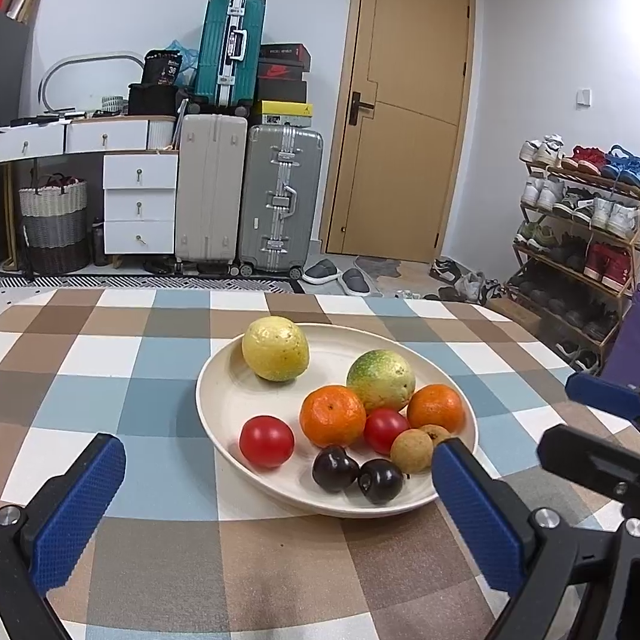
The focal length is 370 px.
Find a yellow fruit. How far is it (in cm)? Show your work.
Pixel: (275, 348)
Opposite edges: (241, 348), (308, 348)
Apparent size = 308 - 241 = 67 px
True size ≈ 5.0 cm
Depth = focal length * true size / apparent size = 370 * 5.0 / 67 = 27.6 cm
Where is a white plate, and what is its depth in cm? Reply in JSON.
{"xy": [232, 394], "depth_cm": 26.6}
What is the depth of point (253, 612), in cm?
13.1
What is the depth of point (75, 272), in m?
1.592
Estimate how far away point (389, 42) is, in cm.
166.8
